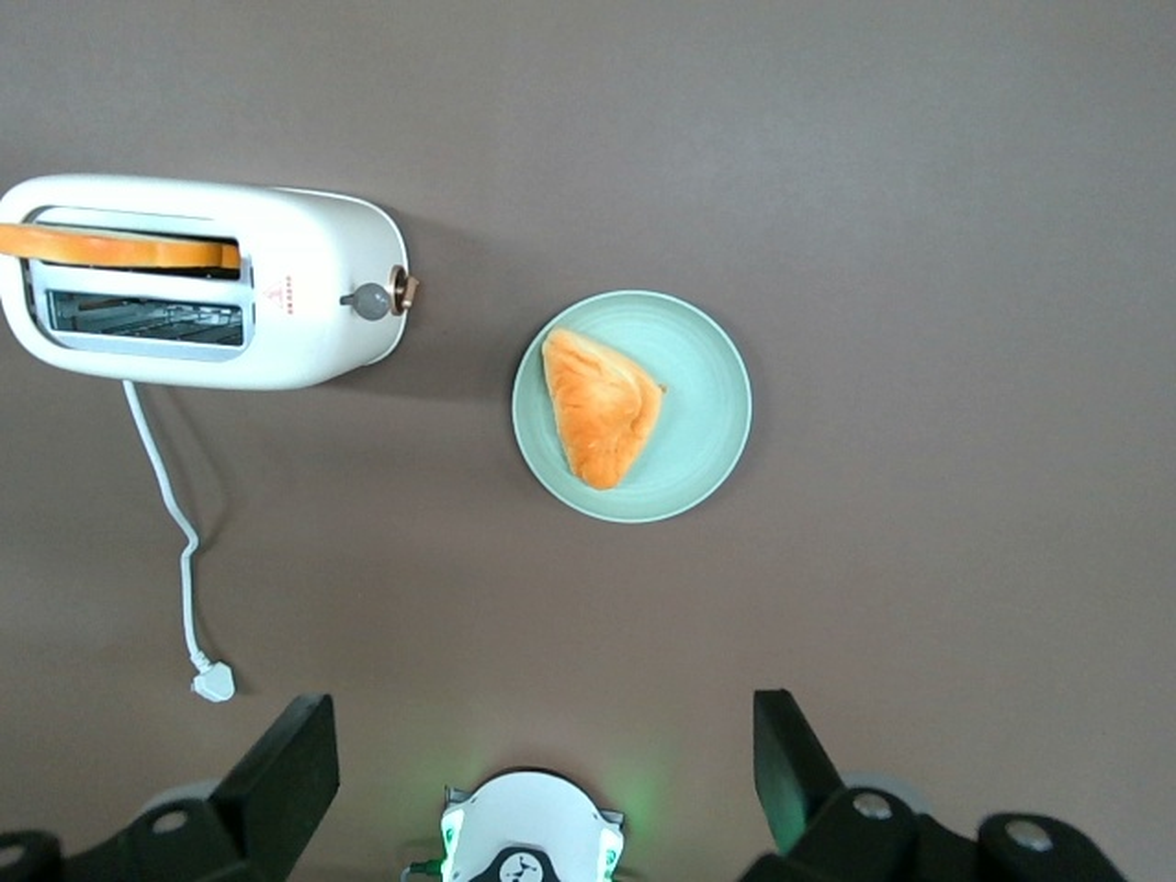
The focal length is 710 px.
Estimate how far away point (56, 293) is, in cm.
45.8
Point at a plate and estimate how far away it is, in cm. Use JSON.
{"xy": [667, 335], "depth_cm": 59.0}
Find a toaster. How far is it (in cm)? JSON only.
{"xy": [300, 298], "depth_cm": 44.2}
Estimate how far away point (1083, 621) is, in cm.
65.0
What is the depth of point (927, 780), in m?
0.702
